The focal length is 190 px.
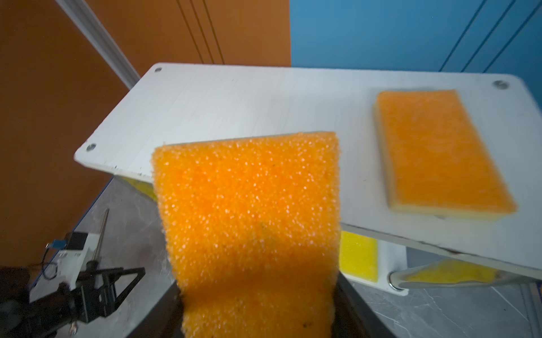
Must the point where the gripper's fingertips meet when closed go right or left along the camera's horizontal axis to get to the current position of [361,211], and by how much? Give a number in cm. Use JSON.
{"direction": "right", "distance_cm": 8.1}

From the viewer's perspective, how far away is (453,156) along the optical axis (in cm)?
14.9

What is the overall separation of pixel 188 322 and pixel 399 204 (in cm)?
15.2

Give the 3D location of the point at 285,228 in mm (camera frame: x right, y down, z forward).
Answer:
(7, 22, 68)

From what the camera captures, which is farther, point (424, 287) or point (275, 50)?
point (275, 50)

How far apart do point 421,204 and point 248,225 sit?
13.9cm

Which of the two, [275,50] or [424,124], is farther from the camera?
[275,50]

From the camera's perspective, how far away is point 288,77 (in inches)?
10.46

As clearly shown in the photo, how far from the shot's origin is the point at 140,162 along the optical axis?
224mm

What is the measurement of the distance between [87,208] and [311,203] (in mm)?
893

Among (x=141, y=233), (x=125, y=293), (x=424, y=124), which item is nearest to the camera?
(x=424, y=124)

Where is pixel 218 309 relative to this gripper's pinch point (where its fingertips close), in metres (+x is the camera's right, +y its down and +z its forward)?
(-0.016, 0.000, -0.024)

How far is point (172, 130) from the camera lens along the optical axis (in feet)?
0.804

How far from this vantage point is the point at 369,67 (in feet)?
1.445

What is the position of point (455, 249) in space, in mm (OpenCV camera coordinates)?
(135, 57, 134)

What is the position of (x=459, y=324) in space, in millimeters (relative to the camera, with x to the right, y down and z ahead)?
(375, 289, 365)

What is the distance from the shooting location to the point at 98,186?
69.4 centimetres

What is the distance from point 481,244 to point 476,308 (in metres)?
0.414

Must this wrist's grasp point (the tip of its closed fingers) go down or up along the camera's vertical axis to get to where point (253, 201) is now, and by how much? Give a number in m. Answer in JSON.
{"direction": "up", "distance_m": 0.038}

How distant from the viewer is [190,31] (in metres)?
0.513

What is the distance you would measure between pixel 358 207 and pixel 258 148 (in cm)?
13.0

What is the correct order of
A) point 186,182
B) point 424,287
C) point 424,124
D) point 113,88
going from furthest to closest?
point 113,88, point 424,287, point 424,124, point 186,182

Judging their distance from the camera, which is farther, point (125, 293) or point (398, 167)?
point (125, 293)

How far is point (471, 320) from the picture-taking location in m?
0.366

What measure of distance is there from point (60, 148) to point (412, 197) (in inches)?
33.55

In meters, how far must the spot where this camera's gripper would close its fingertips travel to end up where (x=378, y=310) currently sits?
0.446

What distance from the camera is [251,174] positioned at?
0.066 m
